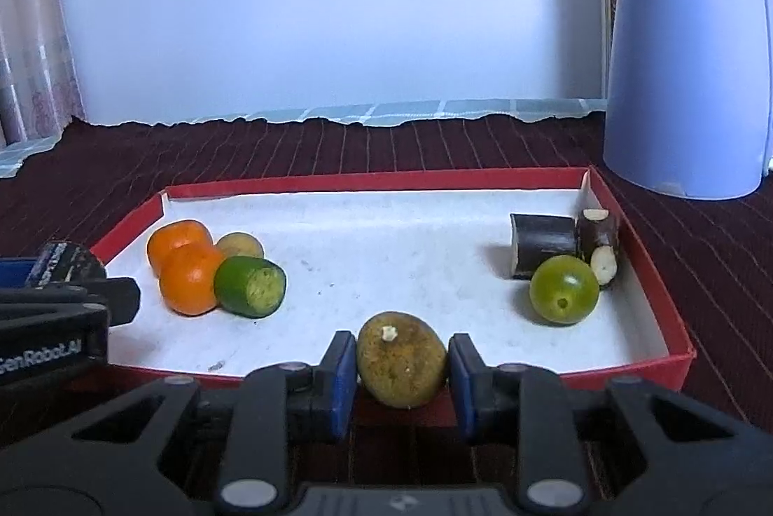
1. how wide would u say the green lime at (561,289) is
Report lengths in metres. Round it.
0.03 metres
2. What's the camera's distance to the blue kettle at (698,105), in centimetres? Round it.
34 centimetres
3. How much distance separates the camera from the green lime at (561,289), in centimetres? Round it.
23 centimetres
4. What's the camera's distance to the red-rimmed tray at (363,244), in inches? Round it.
13 inches
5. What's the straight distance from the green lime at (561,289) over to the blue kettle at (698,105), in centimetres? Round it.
21 centimetres
